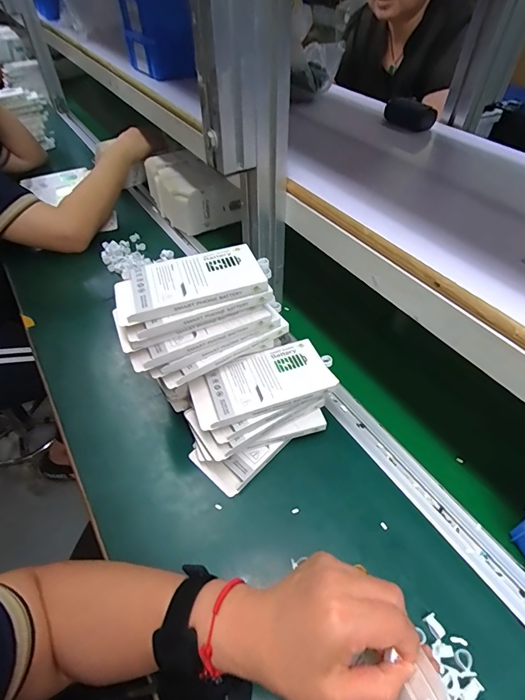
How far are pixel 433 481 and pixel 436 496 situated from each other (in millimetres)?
17

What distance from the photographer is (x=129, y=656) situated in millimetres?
300

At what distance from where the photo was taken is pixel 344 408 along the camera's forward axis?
0.514m

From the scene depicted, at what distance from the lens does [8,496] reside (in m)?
1.096

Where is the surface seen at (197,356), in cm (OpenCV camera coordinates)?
(-6.9, 0.7, 40.9)

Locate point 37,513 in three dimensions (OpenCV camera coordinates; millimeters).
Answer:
(-640, 466, 1101)

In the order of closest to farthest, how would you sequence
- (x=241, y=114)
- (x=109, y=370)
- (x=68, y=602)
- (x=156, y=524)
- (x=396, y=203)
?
(x=68, y=602) → (x=241, y=114) → (x=156, y=524) → (x=109, y=370) → (x=396, y=203)

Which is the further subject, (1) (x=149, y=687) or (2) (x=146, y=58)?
(2) (x=146, y=58)

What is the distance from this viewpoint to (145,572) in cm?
32.6

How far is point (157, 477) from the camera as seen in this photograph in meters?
0.439

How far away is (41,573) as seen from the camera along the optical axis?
337 mm

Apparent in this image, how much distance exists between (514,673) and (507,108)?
107.11 inches

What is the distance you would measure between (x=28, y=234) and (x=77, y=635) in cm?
63.3

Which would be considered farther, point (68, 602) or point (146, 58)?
point (146, 58)

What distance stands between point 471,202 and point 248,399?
46.1cm

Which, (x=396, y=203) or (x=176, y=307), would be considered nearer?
(x=176, y=307)

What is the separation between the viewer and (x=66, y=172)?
879mm

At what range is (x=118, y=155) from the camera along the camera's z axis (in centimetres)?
76.6

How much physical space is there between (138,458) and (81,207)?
0.558 meters

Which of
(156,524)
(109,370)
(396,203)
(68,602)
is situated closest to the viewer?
(68,602)

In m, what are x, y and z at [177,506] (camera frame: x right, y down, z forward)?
(-0.092, 0.168, 0.416)

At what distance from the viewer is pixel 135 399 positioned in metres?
0.511

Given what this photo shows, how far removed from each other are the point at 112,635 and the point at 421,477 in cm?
34.3
